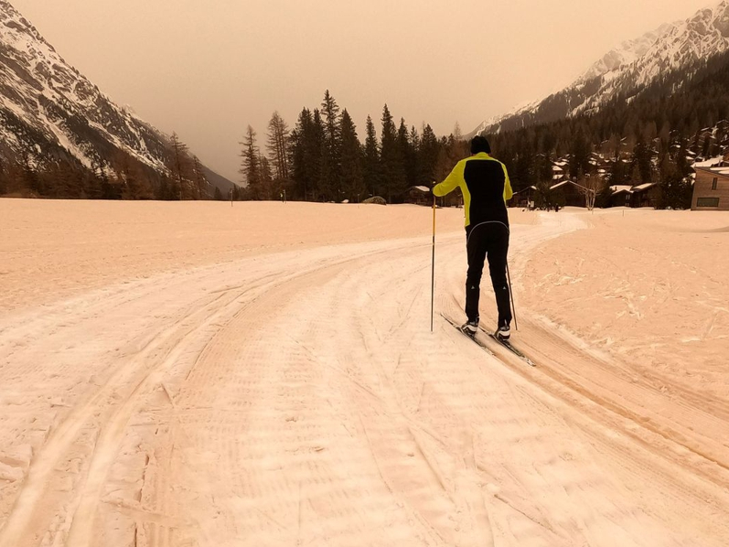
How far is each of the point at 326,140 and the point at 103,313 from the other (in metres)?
52.2

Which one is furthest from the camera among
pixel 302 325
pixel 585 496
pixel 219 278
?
pixel 219 278

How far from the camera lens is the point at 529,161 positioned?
6539 centimetres

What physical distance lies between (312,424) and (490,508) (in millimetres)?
1379

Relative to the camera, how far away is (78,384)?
3.66m

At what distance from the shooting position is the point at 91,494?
92.4 inches

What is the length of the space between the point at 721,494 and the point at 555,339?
97.7 inches

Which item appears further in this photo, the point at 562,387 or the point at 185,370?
the point at 185,370

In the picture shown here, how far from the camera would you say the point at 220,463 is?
2.53 m

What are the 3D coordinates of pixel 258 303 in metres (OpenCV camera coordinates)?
(-1.53, 0.45, 6.14)

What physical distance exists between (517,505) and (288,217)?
84.9ft

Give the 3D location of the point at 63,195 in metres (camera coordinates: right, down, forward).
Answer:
(-38.81, -10.49, 57.90)

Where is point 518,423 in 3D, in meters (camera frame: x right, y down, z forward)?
(1.17, 1.12, 2.65)

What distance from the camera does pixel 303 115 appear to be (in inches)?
2231

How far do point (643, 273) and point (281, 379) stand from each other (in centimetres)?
747

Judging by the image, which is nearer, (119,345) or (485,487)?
(485,487)

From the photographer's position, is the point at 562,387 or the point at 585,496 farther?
the point at 562,387

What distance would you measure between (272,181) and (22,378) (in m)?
57.1

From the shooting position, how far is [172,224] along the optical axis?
20.2m

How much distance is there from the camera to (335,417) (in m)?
2.91

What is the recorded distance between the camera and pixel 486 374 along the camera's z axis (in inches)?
135

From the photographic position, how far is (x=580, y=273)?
7275 millimetres

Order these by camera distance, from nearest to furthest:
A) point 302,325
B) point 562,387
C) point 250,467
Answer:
point 250,467 → point 562,387 → point 302,325
